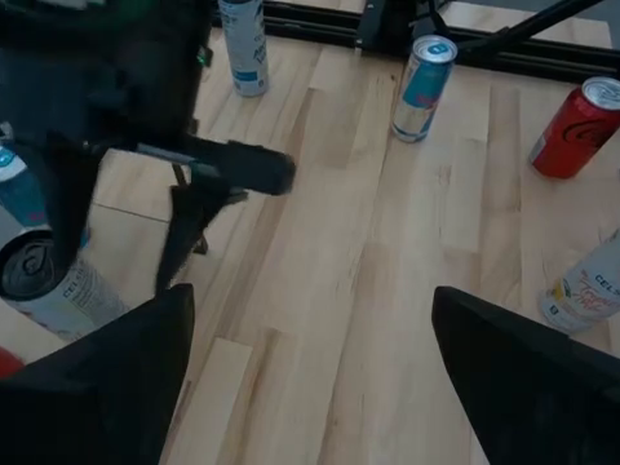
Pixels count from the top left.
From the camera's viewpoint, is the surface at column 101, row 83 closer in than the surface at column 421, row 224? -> Yes.
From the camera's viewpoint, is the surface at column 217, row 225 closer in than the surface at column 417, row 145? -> Yes.
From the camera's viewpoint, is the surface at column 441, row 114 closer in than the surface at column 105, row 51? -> No.
